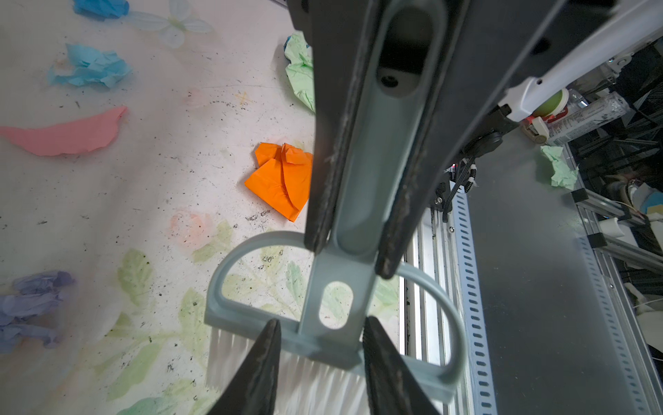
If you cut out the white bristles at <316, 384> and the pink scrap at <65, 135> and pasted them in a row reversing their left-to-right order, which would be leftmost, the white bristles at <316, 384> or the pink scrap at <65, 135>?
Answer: the white bristles
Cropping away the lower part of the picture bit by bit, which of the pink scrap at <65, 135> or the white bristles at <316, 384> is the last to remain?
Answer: the pink scrap
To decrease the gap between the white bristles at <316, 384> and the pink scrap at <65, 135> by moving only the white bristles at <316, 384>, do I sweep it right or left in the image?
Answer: left
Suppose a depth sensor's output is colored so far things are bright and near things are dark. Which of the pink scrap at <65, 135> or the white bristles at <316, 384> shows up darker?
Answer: the white bristles
